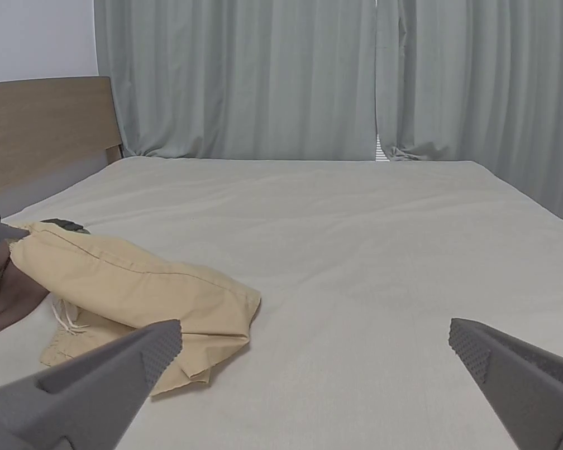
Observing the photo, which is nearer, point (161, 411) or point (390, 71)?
point (161, 411)

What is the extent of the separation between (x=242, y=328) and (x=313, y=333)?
111mm

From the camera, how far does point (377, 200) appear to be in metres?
0.916

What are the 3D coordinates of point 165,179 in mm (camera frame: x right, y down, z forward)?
(-497, -183, 1195)

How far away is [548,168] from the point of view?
1.178 m

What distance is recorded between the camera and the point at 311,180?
3.741ft

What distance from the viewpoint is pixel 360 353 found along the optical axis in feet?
1.335

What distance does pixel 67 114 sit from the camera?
1.154m

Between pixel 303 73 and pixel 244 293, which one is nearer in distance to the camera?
pixel 244 293

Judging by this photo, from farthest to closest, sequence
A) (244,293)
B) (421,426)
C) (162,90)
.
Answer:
(162,90) > (244,293) > (421,426)

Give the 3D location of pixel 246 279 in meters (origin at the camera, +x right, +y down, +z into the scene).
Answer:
(-0.071, 0.110, 0.592)

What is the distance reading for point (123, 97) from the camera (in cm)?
143.0

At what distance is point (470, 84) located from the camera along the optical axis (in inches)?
44.96

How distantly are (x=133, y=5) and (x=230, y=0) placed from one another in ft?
1.782

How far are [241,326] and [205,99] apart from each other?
127.4 cm

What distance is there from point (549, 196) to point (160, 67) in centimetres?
229.5

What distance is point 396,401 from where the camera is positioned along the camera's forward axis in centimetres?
32.9

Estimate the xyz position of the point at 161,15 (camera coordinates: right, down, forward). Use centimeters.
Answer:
(-65.4, -104.5, 121.1)

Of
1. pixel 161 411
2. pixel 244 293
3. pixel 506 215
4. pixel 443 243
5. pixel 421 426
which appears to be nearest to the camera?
pixel 421 426

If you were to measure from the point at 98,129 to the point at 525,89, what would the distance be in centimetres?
222.8

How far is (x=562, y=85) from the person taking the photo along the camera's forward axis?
972 mm

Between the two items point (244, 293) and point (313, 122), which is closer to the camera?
point (244, 293)

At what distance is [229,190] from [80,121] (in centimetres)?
90.8
